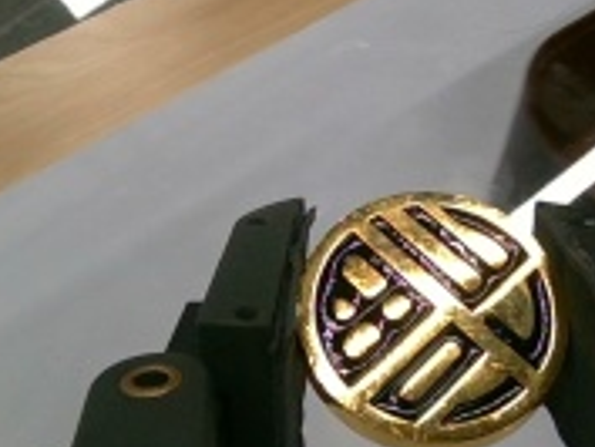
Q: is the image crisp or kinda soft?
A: Soft and a bit grainy
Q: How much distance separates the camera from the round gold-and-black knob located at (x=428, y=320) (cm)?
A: 8.9 cm
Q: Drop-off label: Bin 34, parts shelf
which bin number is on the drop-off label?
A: The label says Bin 34.
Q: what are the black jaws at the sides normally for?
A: Gripping and holding objects
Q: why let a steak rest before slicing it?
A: Resting helps the meat hold on to its juices when you cut it.
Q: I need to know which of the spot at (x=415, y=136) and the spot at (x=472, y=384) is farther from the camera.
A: the spot at (x=415, y=136)
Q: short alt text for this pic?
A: Shiny round gold piece with dark inlaid pattern
